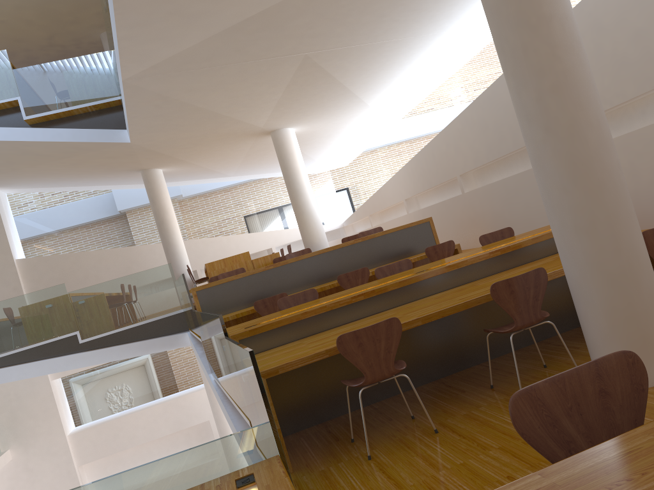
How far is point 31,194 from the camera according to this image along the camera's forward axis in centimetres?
1310

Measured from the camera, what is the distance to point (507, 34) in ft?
9.97

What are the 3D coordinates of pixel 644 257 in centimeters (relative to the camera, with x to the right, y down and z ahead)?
(166, 6, 295)

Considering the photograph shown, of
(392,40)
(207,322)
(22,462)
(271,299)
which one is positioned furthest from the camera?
(22,462)

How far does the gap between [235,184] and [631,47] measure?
1065 cm

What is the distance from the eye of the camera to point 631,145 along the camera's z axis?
192 inches

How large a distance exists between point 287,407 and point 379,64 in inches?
196

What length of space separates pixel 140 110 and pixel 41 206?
7200 millimetres

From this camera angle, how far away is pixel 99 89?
909 cm

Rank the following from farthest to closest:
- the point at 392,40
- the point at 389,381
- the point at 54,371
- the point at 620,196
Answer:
1. the point at 54,371
2. the point at 392,40
3. the point at 389,381
4. the point at 620,196

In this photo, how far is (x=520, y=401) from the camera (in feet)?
4.45

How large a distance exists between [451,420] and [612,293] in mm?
1135

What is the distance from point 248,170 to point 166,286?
5034 millimetres

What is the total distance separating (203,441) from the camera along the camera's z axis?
1367 centimetres

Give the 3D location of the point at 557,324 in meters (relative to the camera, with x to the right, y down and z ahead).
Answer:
(1.82, 0.63, 4.46)

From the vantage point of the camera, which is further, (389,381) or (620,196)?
(389,381)

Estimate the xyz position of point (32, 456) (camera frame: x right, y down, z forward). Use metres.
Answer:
(-6.42, 4.62, 12.37)

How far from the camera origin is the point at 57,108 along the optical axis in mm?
8934

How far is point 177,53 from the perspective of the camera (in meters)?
5.68

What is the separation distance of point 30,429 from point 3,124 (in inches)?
275

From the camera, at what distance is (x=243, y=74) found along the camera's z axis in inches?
264

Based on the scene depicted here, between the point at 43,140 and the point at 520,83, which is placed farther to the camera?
the point at 43,140
